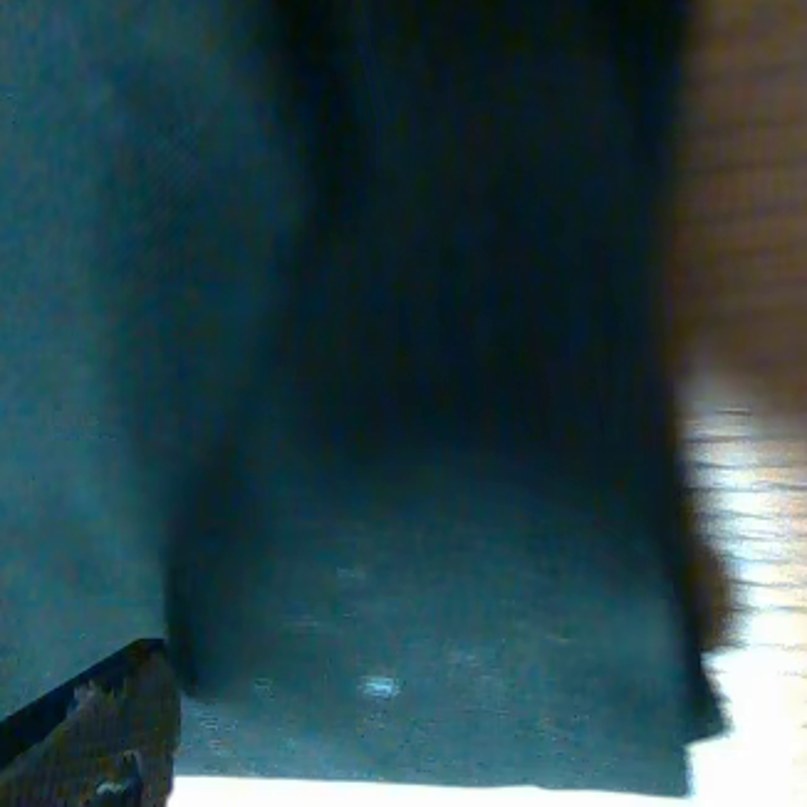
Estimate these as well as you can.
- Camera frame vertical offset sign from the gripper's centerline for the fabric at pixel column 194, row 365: up
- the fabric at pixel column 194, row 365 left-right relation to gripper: left
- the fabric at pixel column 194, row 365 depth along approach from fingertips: 0.03 m
